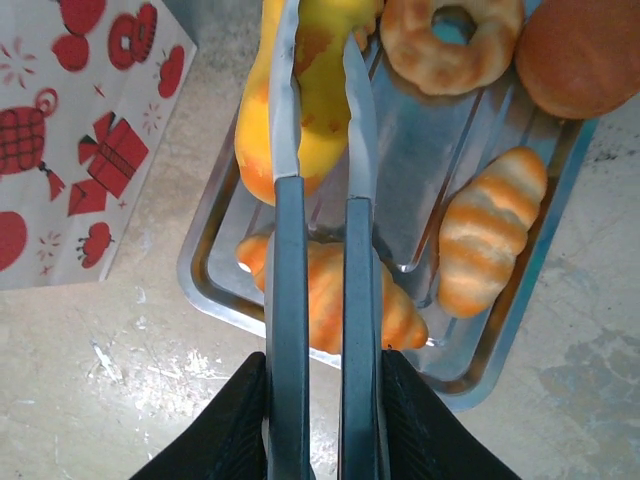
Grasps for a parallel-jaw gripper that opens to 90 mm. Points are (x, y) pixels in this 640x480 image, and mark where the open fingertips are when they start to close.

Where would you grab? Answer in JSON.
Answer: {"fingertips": [[430, 207], [528, 250]]}

